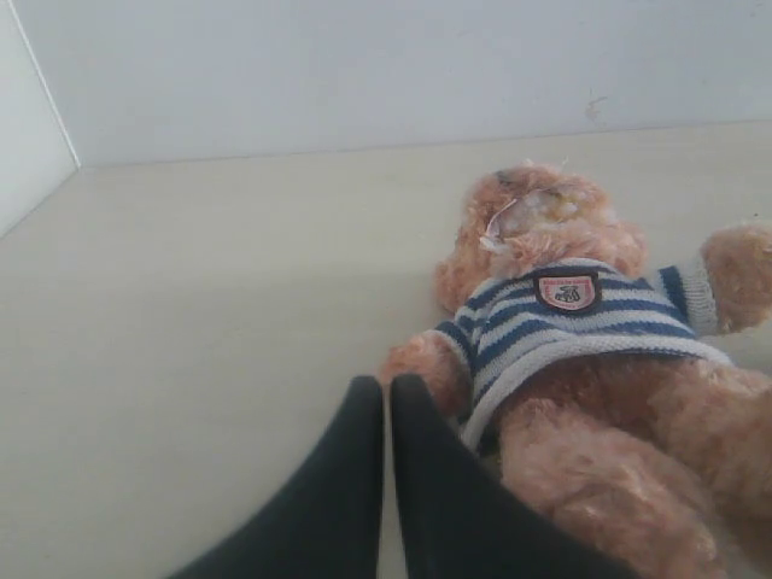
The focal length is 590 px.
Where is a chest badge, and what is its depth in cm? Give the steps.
Position in the image: (572, 294)
Opposite edges: (537, 294), (601, 292)
Size in pixels = √((601 − 537)² + (294 − 292)²) = 64 px
Physical size ≈ 3.1 cm
Depth = focal length × physical size ÷ size in pixels = 590 × 3.1 ÷ 64 = 28.6 cm
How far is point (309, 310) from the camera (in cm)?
43.9
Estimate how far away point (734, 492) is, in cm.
21.5
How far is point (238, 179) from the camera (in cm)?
64.1
